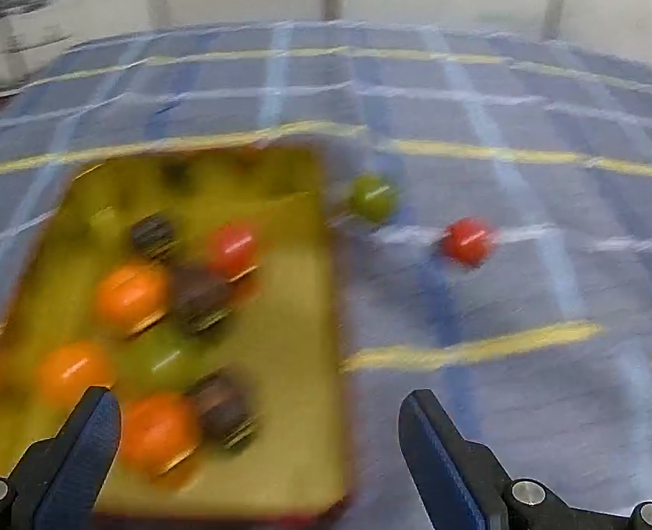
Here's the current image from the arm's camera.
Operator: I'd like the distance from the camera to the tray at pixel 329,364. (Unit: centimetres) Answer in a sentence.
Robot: The tray at pixel 329,364 sits 25.7 centimetres from the camera.
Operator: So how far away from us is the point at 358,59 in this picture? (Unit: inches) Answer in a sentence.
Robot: The depth of the point at 358,59 is 21.2 inches.
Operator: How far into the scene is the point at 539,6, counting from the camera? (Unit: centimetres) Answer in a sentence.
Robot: From the viewpoint of this photo, the point at 539,6 is 87.0 centimetres away.
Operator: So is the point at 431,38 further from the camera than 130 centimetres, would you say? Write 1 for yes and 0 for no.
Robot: 0
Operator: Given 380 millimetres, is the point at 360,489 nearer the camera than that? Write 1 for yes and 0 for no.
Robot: 1
